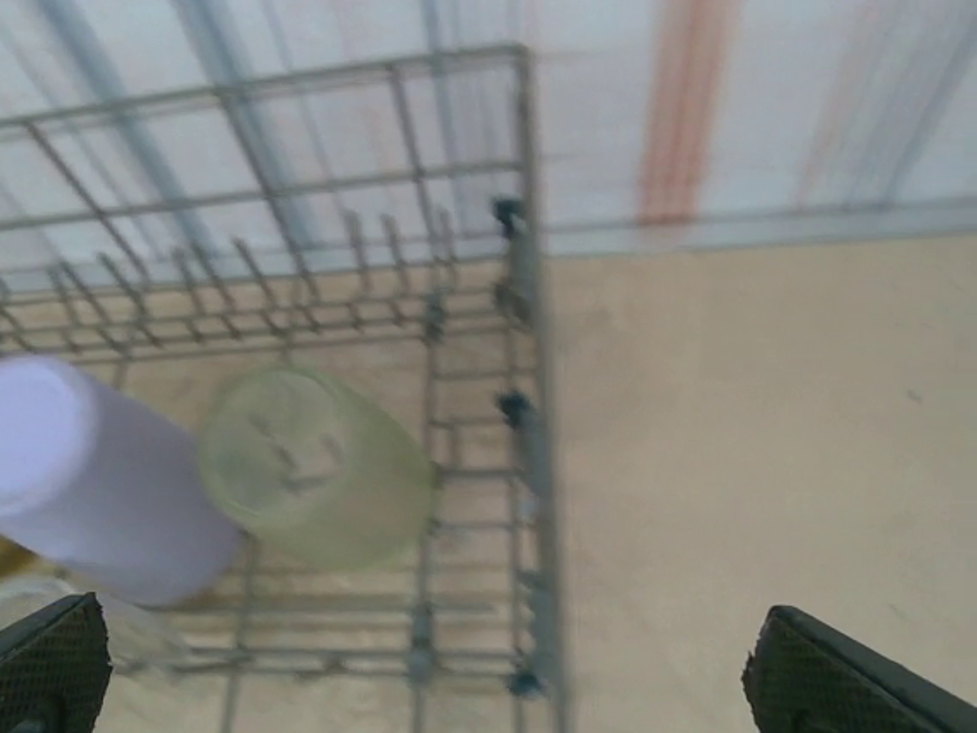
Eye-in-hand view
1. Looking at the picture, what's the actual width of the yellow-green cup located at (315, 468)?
64 millimetres
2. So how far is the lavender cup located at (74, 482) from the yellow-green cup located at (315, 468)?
81 millimetres
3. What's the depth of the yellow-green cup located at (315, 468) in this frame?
228 millimetres
